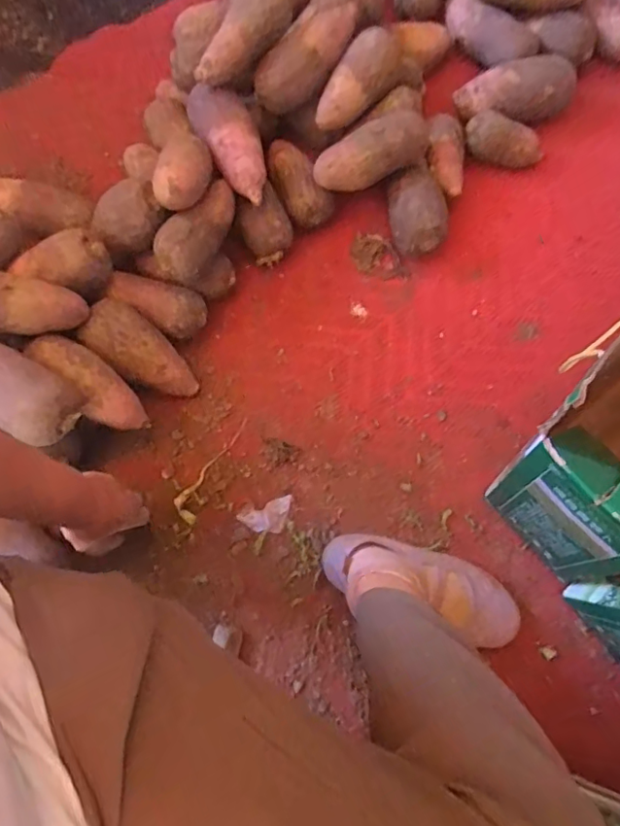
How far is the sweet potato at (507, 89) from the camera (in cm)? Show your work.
Opposite edges: (454, 106), (577, 78)
Actual size ≈ 17.9 cm
Size in the image = √((577 − 454)² + (106 − 78)²) = 126 px
Focal length ≈ 540 px
Depth = focal length × actual size ÷ size in the image = 540 × 17.9 ÷ 126 = 76.7 cm
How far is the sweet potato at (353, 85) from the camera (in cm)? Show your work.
Opposite edges: (390, 29), (327, 131)
Actual size ≈ 16.0 cm
Size in the image = √((390 − 327)² + (131 − 29)²) = 120 px
Depth = focal length × actual size ÷ size in the image = 540 × 16.0 ÷ 120 = 72.0 cm
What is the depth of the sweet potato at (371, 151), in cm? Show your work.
Opposite edges: (315, 180), (427, 122)
Actual size ≈ 16.6 cm
Size in the image = √((427 − 315)² + (180 − 122)²) = 126 px
Depth = focal length × actual size ÷ size in the image = 540 × 16.6 ÷ 126 = 71.1 cm
